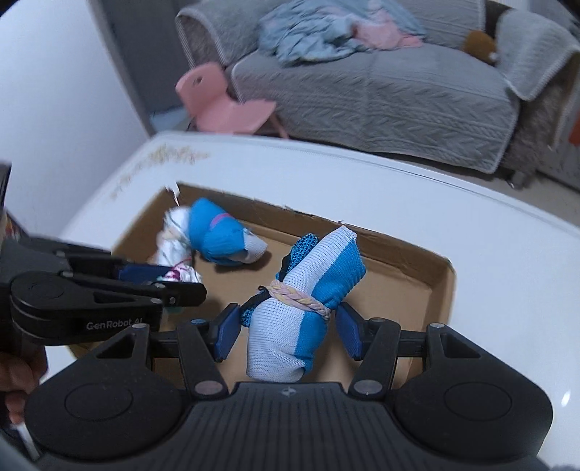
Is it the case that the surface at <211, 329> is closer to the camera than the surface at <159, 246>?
Yes.
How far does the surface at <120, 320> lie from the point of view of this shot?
0.135 m.
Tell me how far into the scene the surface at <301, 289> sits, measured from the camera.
0.126 m.
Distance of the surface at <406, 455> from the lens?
0.035 m.
